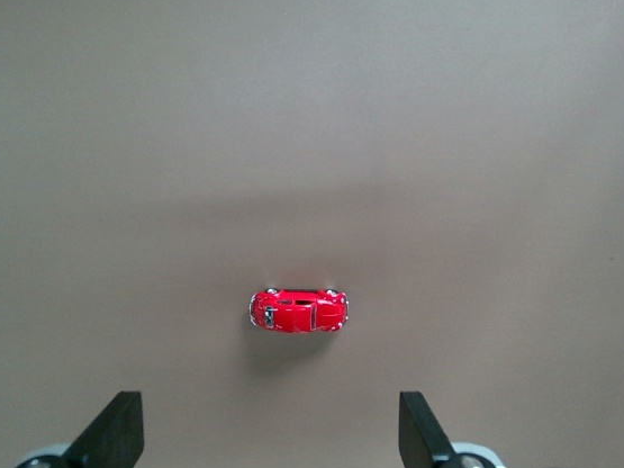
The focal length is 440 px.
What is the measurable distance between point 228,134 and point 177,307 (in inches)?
8.28

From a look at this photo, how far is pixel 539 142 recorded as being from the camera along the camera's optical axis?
47.6 cm

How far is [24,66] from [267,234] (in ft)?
0.997

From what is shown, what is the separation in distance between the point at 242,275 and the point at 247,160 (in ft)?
0.430

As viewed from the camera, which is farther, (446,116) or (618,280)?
(618,280)

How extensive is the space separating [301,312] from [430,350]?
18.5 centimetres

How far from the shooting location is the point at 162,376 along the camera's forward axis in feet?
1.739

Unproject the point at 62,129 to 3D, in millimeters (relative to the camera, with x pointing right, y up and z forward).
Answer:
(-265, 110, 452)

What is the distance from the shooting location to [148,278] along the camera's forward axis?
0.497 m

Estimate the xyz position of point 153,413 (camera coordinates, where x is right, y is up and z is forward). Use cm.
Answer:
(-20.1, -22.7, 54.2)

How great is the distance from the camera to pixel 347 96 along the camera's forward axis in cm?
45.5

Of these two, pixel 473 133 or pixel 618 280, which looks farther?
pixel 618 280

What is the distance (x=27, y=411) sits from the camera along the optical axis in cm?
53.5

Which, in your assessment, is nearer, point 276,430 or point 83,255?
point 83,255

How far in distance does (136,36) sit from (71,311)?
318 mm

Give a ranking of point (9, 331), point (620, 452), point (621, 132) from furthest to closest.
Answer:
point (620, 452)
point (9, 331)
point (621, 132)

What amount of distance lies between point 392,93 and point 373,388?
1.149 ft

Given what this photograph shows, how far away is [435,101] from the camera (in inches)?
18.13

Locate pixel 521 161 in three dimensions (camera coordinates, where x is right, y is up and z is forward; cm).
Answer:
(22.8, 7.9, 48.0)

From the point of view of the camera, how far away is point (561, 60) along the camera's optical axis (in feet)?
1.493

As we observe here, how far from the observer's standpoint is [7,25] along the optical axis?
42.5cm

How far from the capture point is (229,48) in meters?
0.439

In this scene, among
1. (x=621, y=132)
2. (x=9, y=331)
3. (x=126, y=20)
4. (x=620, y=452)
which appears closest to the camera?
(x=126, y=20)
